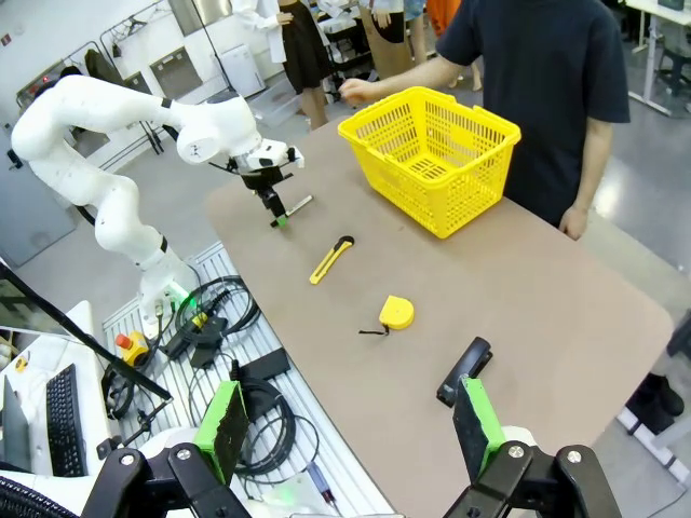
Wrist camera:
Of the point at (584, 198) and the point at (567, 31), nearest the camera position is the point at (567, 31).
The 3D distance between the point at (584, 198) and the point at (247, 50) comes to 3.89 m.
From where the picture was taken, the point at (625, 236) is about 1.74 m away.
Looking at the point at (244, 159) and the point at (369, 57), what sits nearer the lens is the point at (244, 159).
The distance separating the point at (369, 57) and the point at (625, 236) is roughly 2.47 m.
